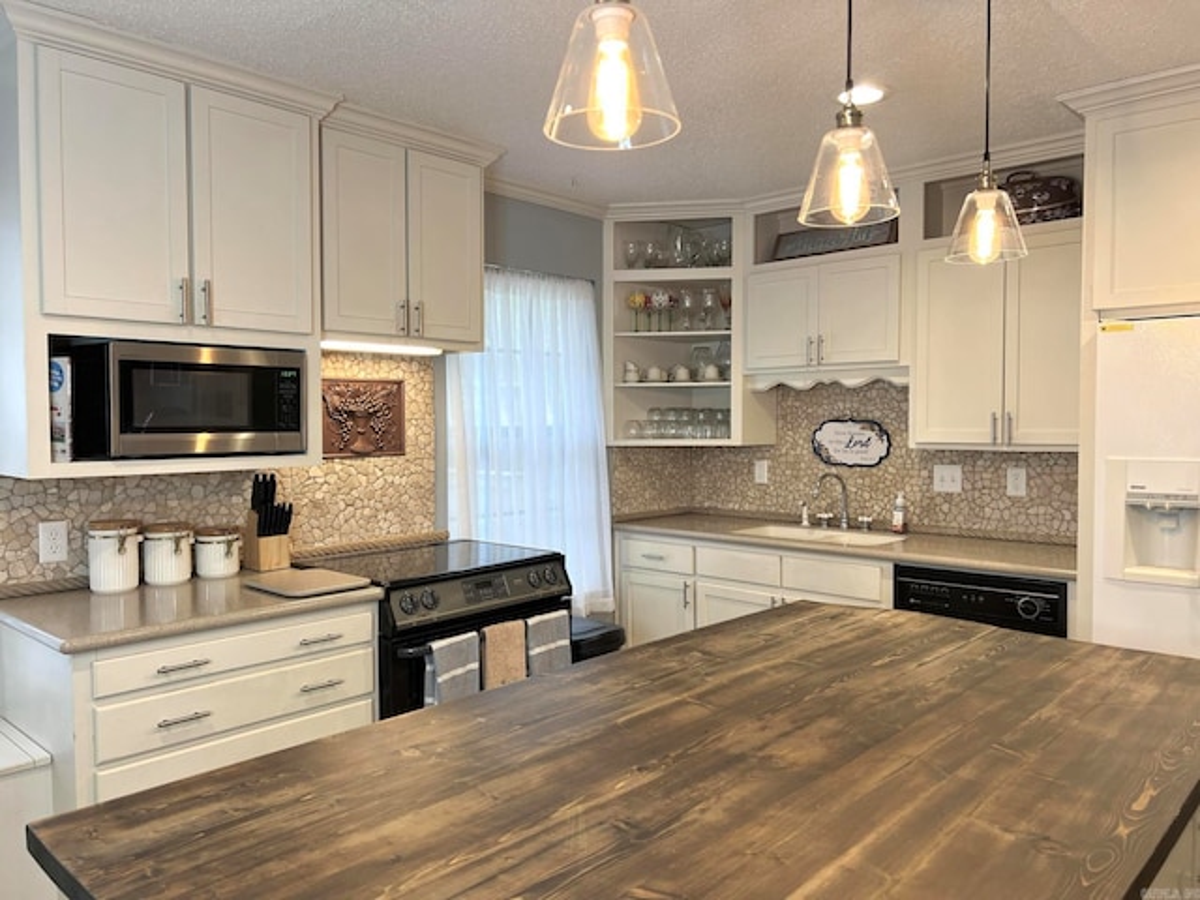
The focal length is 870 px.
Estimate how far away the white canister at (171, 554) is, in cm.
270.1
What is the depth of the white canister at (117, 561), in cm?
260.2
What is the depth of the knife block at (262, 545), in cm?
298.2
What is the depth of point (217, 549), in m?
2.820
